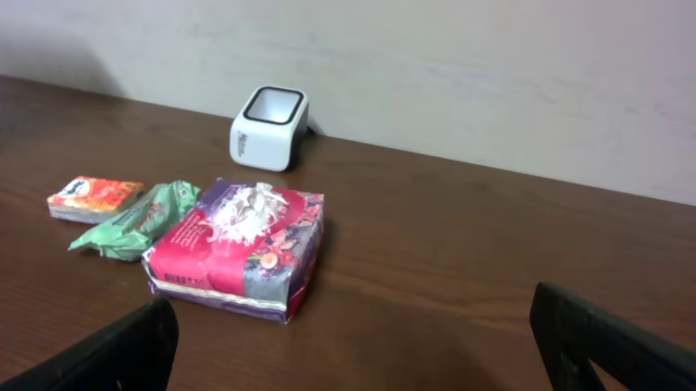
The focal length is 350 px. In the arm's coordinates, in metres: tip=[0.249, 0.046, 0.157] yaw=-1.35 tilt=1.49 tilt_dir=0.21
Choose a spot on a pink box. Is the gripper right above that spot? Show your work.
Pink box: pixel (240, 250)
Spot straight below the gripper: below the image
Gap right in the image ≈ -0.071 m
Gap up in the image ≈ 0.150 m
Image right, in the arm's axes = (cos(yaw), sin(yaw)) = (cos(-1.35), sin(-1.35)) = (0.219, -0.976)
Image up, in the arm's axes = (-sin(yaw), cos(yaw)) = (0.976, 0.219)
Move = gap right × image right + gap up × image up = -0.071 × (0.219, -0.976) + 0.150 × (0.976, 0.219) = (0.131, 0.102) m
Goal = tip + move = (0.249, 0.046) + (0.131, 0.102) = (0.380, 0.148) m
Distance to move = √(0.131² + 0.102²) = 0.166 m
Lined up (within 0.02 m)? 0.166 ≥ 0.02, so no
